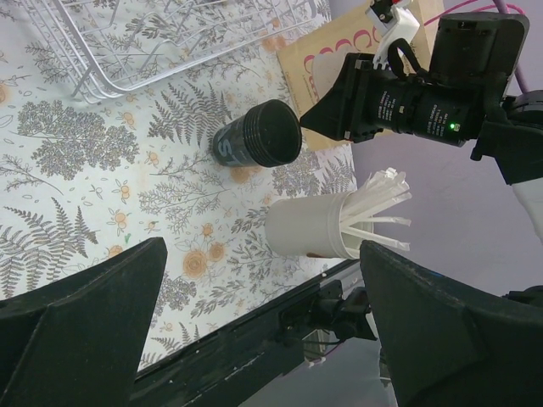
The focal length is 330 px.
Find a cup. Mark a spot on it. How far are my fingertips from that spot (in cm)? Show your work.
Where the fingertips would meet: at (261, 246), depth ≈ 14.9 cm
Cup: at (265, 137), depth ≈ 43.9 cm
Forward = object depth - fingertip depth = 43.9 - 14.9 = 29.0 cm
Right of the fingertips ≈ 0.2 cm
Down from the fingertips ≈ -10.9 cm
Straight-line distance = √(forward² + right² + down²) = √(29.0² + 0.2² + (-10.9)²) = 31.0 cm
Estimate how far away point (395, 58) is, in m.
0.364
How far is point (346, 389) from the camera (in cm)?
74.7
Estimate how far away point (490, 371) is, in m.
0.064
